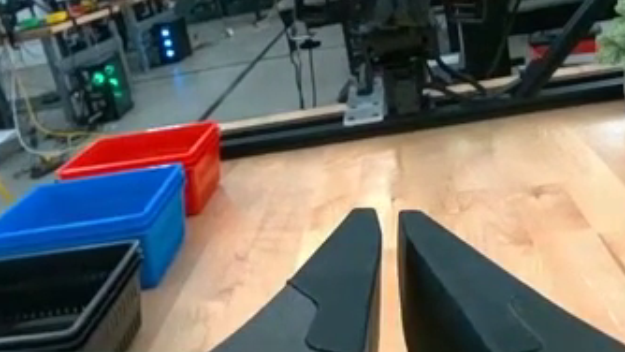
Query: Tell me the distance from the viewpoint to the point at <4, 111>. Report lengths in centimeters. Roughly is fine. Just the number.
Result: 448
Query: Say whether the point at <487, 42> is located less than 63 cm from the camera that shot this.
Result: no
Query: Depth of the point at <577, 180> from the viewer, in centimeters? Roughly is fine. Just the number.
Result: 54
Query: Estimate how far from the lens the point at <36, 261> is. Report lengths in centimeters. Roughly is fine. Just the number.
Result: 46
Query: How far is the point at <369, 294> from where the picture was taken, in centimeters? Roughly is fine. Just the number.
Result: 7
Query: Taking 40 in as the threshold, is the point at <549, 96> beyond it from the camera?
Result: no
